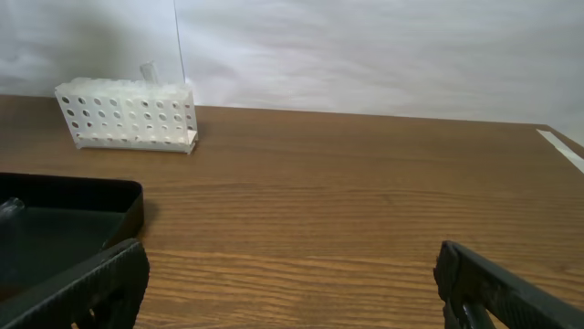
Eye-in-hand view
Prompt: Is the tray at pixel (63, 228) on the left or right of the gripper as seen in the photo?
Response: Left.

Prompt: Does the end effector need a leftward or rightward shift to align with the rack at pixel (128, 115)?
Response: Left.

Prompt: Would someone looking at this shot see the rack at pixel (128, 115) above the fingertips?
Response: Yes.

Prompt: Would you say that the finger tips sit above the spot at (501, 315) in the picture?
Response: Yes.

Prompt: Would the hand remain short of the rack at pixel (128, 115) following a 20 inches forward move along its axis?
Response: No.

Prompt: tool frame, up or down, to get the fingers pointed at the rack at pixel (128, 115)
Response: Down.

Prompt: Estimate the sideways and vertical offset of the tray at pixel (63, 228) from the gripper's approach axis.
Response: 9.8 inches to the left / 5.4 inches down.

